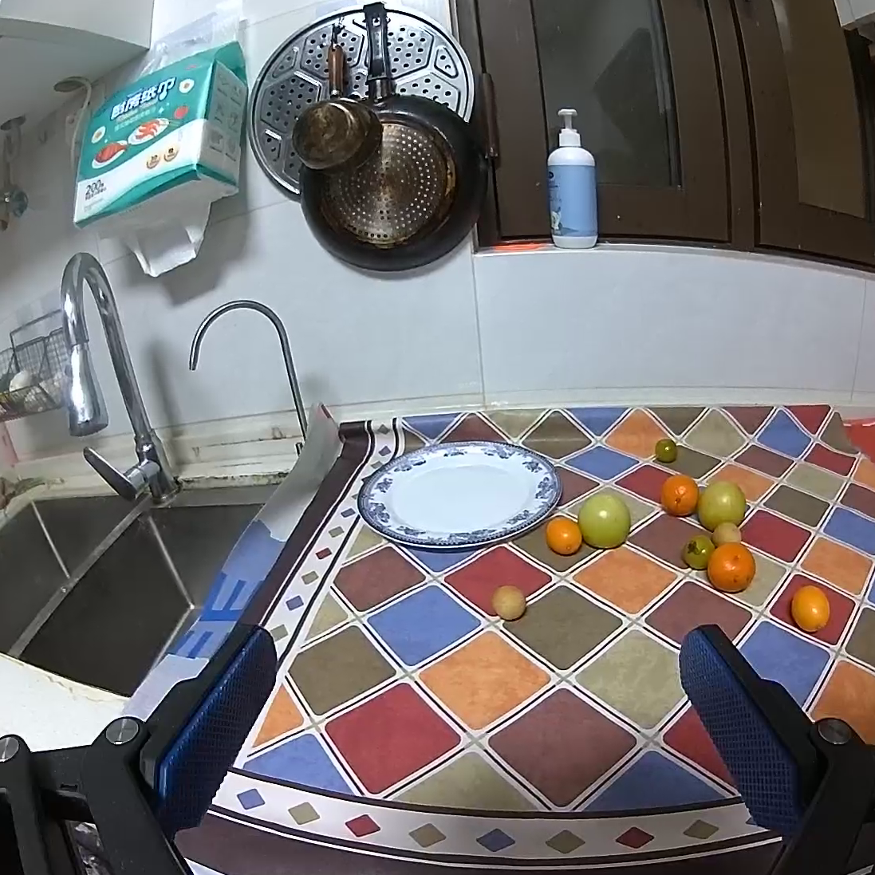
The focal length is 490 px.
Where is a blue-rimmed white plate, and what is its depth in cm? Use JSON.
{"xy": [458, 494], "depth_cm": 53.7}
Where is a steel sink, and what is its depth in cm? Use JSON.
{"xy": [77, 569], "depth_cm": 48.8}
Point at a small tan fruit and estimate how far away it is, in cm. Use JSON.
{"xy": [510, 603], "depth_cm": 36.0}
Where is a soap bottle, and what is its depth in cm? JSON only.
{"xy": [572, 187], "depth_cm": 50.6}
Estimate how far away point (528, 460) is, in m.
0.57
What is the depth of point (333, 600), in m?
0.40
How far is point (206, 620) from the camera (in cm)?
40.7
